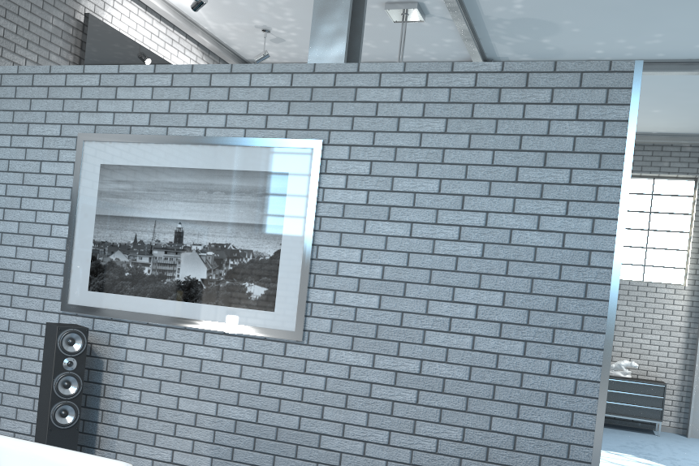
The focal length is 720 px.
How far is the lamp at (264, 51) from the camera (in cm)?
741.8
